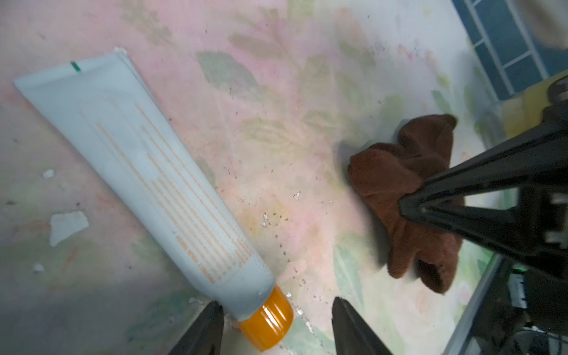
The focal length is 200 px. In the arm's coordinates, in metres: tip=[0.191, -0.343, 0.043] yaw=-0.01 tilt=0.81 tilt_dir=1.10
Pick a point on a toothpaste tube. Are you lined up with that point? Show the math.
Toothpaste tube: pixel (148, 184)
Going straight down, the gripper lands at: (269, 294)
Offset right in the picture ≈ -0.063 m
Offset up in the picture ≈ 0.050 m
Picture right, in the arm's axes = (cos(yaw), sin(yaw)) = (cos(-0.01), sin(-0.01)) = (1.000, -0.010)
Picture up, in the arm's axes = (-sin(yaw), cos(yaw)) = (0.010, 1.000)
Move = offset right × picture right + offset up × picture up = -0.063 × (1.000, -0.010) + 0.050 × (0.010, 1.000) = (-0.062, 0.051) m
Target = tip + move = (0.191, -0.343) + (-0.062, 0.051) = (0.129, -0.292) m
Length of the move = √((-0.062)² + 0.051²) = 0.080 m
Lined up (within 0.02 m)? 0.080 ≥ 0.02, so no
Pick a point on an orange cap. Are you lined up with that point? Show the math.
Orange cap: pixel (267, 319)
Going straight down, the gripper lands at: (269, 294)
Offset right in the picture ≈ -0.002 m
Offset up in the picture ≈ -0.011 m
Picture right, in the arm's axes = (cos(yaw), sin(yaw)) = (cos(-0.01), sin(-0.01)) = (1.000, -0.010)
Picture up, in the arm's axes = (-sin(yaw), cos(yaw)) = (0.010, 1.000)
Move = offset right × picture right + offset up × picture up = -0.002 × (1.000, -0.010) + (-0.011) × (0.010, 1.000) = (-0.002, -0.011) m
Target = tip + move = (0.191, -0.343) + (-0.002, -0.011) = (0.189, -0.354) m
Length of the move = √((-0.002)² + (-0.011)²) = 0.011 m
Lined up (within 0.02 m)? 0.011 < 0.02, so yes
